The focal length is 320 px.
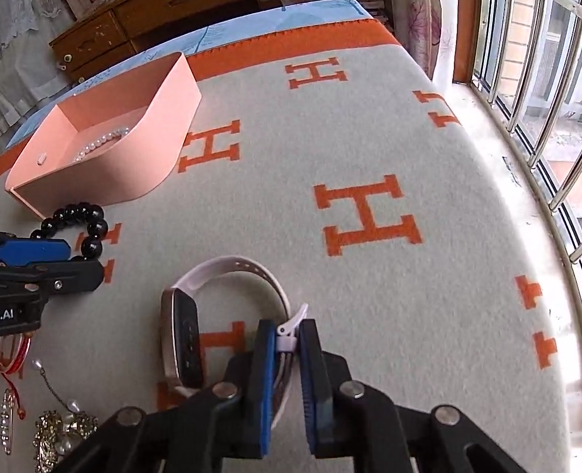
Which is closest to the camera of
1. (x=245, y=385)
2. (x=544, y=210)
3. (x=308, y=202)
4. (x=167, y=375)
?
(x=245, y=385)

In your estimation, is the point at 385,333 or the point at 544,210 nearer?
the point at 385,333

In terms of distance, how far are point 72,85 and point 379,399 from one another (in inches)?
61.27

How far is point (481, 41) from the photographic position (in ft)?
1.963

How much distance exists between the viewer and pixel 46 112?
40.3 cm

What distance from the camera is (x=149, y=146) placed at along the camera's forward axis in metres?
0.178

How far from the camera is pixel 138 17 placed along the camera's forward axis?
0.795 metres

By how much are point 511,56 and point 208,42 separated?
0.717 metres

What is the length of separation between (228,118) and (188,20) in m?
0.992

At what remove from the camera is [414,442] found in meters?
0.061

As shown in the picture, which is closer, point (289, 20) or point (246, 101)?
point (246, 101)

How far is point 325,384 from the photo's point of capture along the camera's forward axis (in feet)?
0.260

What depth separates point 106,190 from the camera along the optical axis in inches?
7.37

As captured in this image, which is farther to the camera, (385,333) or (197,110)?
(197,110)

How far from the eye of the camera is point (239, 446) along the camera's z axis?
0.063 metres

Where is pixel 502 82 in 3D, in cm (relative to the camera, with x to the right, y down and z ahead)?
(53.9, -39.8, 59.1)

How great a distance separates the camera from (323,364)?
0.089 metres

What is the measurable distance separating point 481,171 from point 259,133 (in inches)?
5.65

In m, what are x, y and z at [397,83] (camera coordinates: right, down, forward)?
(0.081, -0.116, 0.207)

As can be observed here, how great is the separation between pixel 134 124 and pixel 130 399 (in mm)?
236

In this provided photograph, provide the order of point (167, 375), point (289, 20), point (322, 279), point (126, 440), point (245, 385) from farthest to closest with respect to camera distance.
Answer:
point (289, 20) → point (322, 279) → point (167, 375) → point (245, 385) → point (126, 440)

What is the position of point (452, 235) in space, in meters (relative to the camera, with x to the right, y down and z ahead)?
(0.078, -0.001, 0.137)

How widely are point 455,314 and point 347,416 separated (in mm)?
74
